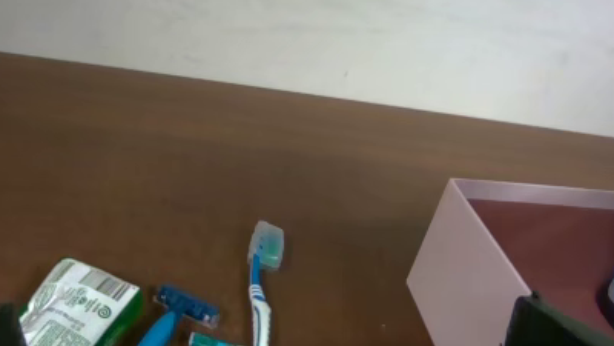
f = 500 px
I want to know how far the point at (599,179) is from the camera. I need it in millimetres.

roughly 593 mm

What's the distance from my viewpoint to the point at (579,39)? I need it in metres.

roughly 0.631 m

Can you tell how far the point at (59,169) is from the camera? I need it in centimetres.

roughly 39.8 cm

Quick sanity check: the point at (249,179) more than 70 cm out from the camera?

nope

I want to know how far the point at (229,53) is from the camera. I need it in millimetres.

roughly 599 mm

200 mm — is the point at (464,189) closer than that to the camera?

nope

